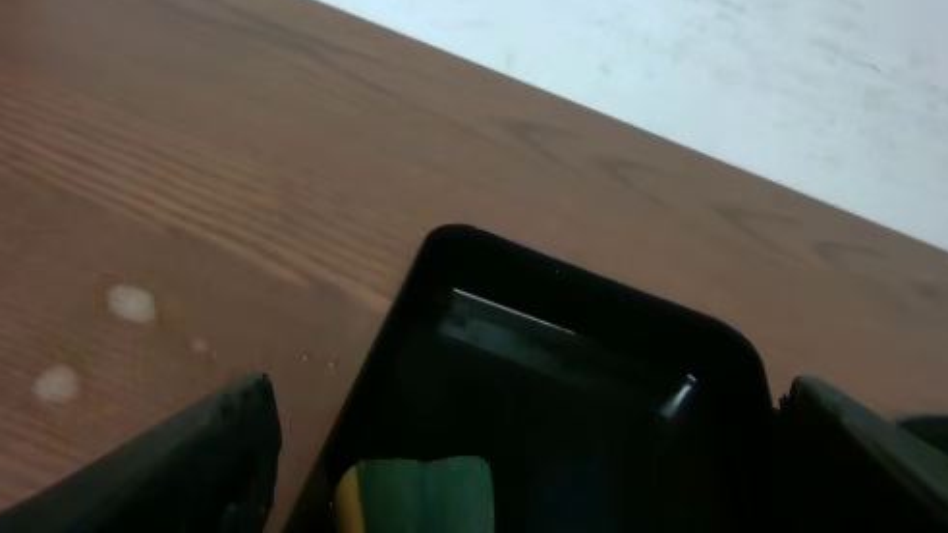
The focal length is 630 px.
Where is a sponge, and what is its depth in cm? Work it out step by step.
Pixel: (414, 497)
Opposite edges: (336, 494), (493, 494)
Span in the image = 493 − 336 = 157 px
Actual span ≈ 5.9 cm
Depth = focal length × actual span ÷ span in the image = 630 × 5.9 ÷ 157 = 23.7 cm
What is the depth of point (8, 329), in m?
0.242
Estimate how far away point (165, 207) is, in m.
0.319
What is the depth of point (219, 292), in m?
0.290
